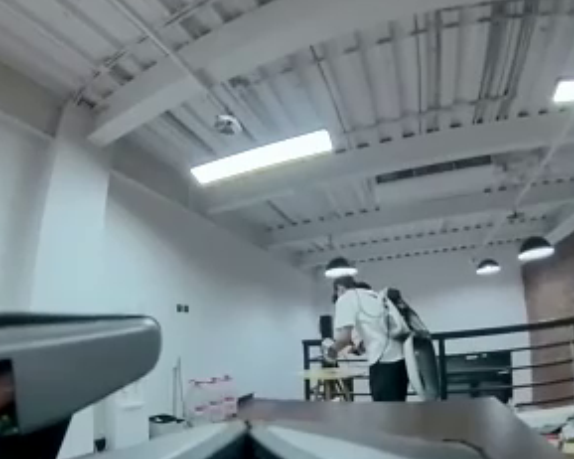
Question: What distance separates point column 175, row 225 from point column 120, row 428?
(1) 8 ft
(2) 31 ft
(3) 4 ft
(4) 15 ft
Answer: 1

Question: What distance separates point column 430, row 239 from point column 481, row 138?
(1) 16 ft
(2) 9 ft
(3) 28 ft
(4) 49 ft
Answer: 2

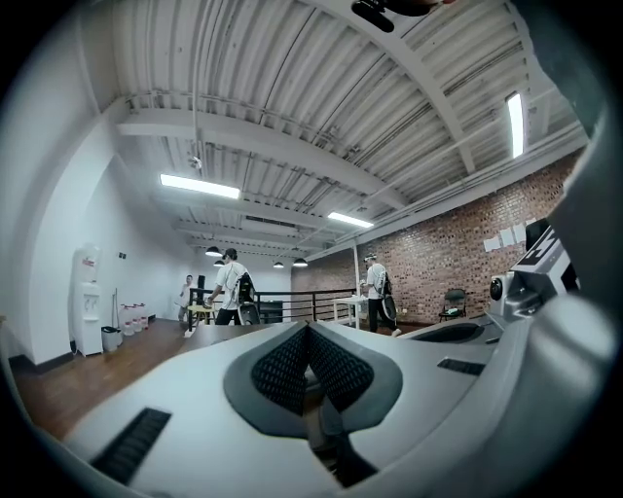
Question: What distance separates point column 267, row 135 from point column 346, row 233?
(1) 13 ft
(2) 18 ft
Answer: 1

Question: What distance separates point column 384, row 162 from point column 349, row 237?
(1) 5 ft
(2) 10 ft
Answer: 2

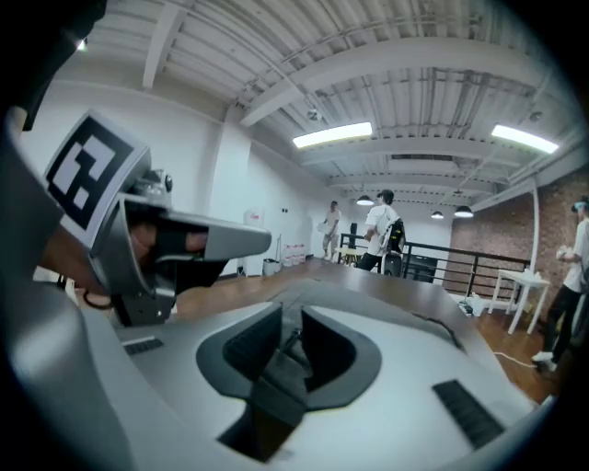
Question: What distance separates point column 247, row 259 from point column 284, row 136?
(1) 5 ft
(2) 9 ft
Answer: 2

Question: What distance separates point column 205, row 167 from point column 354, row 163?
(1) 4 ft
(2) 7 ft
(3) 2 ft
(4) 12 ft
Answer: 4

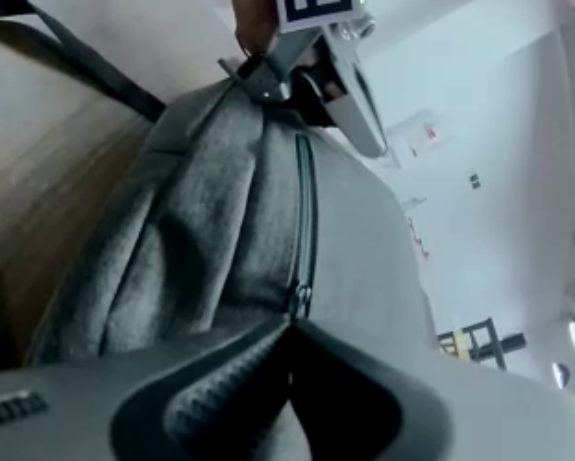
Question: What distance separates point column 117, row 297 from point column 533, row 102?
(1) 11 ft
(2) 16 ft
Answer: 1

Question: What distance separates point column 429, row 84 from point column 132, row 299?
(1) 16 ft
(2) 8 ft
Answer: 2

